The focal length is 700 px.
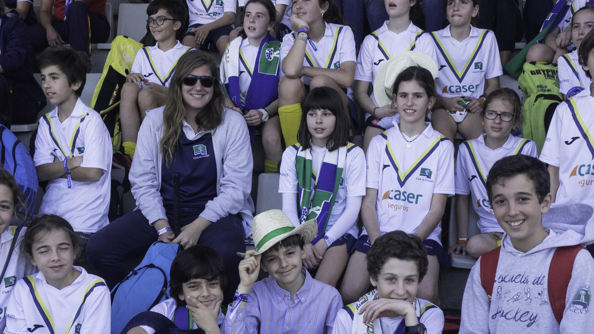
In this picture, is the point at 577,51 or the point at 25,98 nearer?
the point at 577,51

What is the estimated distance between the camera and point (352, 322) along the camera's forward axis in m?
2.46

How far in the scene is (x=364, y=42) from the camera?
4360mm

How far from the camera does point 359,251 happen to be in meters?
3.20

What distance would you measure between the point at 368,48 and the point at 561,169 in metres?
1.65

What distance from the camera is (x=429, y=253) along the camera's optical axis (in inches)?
124

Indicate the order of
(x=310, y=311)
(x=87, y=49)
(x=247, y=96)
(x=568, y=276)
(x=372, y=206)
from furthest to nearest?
(x=87, y=49)
(x=247, y=96)
(x=372, y=206)
(x=310, y=311)
(x=568, y=276)

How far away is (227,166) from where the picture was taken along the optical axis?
3539mm

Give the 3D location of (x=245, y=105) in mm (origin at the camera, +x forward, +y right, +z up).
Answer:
(4255, -315, 370)

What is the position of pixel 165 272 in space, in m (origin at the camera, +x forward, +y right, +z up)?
(2.96, -0.56, -0.45)

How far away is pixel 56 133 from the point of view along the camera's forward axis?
3658 millimetres

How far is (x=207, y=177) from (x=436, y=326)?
1539 millimetres

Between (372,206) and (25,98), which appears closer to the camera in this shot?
(372,206)

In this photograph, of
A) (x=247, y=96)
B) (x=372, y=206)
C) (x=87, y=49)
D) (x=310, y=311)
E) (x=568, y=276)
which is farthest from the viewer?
(x=87, y=49)

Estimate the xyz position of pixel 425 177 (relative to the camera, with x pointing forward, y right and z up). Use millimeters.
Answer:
(3317, 612, -52)

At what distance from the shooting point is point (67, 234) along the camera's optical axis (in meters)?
2.67

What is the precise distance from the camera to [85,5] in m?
5.35

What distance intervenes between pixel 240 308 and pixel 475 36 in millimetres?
2476

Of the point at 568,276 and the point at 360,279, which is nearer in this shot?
the point at 568,276

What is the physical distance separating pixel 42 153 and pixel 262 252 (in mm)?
1566

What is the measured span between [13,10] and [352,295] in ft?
11.8

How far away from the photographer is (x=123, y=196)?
13.5 feet

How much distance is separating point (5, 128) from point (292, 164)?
4.68 feet
